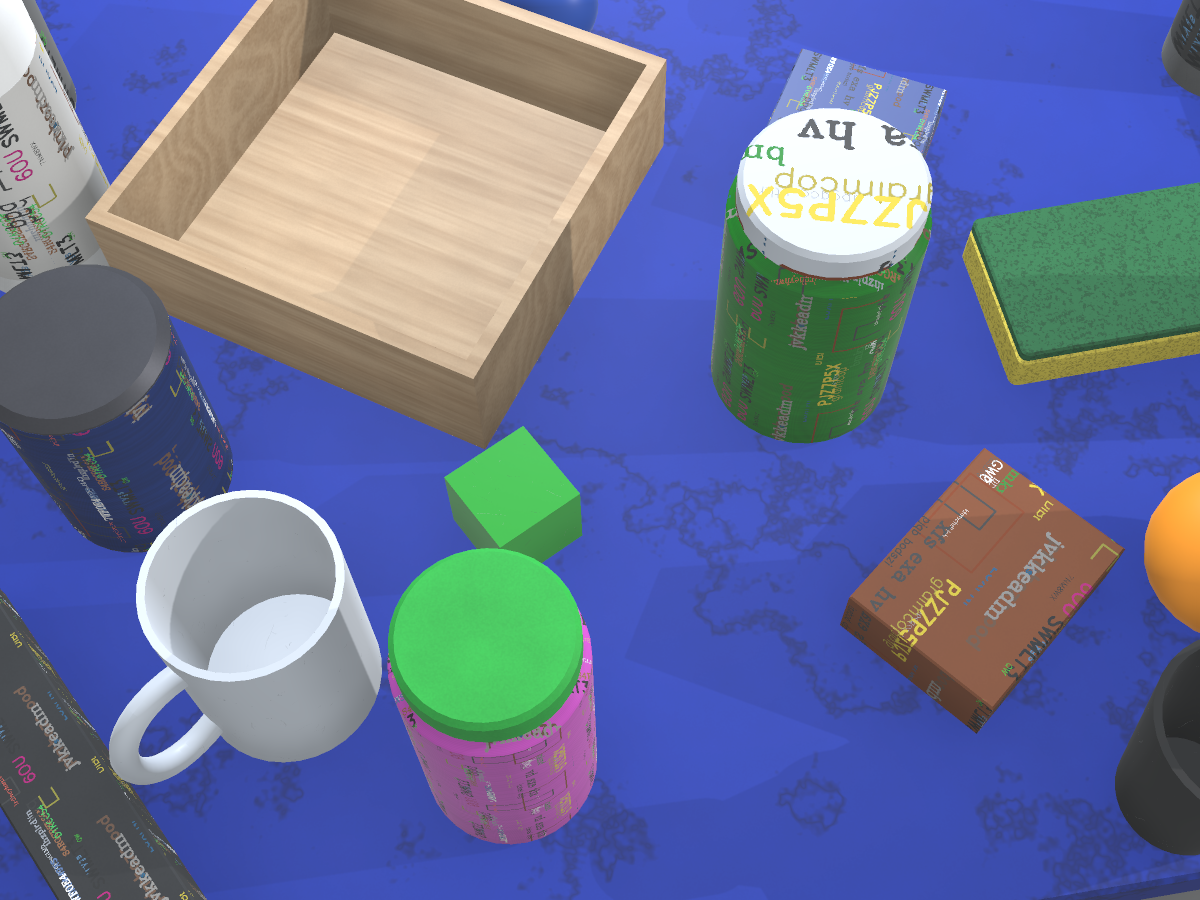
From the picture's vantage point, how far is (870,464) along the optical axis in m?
0.647

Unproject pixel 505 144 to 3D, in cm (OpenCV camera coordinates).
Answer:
(-4.6, -14.8, 72.9)

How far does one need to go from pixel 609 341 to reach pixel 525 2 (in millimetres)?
176

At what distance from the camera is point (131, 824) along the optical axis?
532 millimetres

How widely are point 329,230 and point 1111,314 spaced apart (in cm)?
35.5

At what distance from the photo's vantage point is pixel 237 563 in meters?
0.580

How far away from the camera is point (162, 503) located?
1.967ft

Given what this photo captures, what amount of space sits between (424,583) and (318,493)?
0.183 meters

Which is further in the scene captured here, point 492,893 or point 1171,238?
point 1171,238

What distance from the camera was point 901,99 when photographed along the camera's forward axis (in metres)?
0.709

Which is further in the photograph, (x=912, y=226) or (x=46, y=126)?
(x=46, y=126)

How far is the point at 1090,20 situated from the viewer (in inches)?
30.16

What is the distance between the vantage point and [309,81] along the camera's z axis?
2.458 ft

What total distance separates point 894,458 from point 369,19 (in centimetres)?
33.7

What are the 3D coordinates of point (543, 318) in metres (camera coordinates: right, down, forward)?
(-0.025, -0.057, 0.657)

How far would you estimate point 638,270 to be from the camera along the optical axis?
0.696 meters
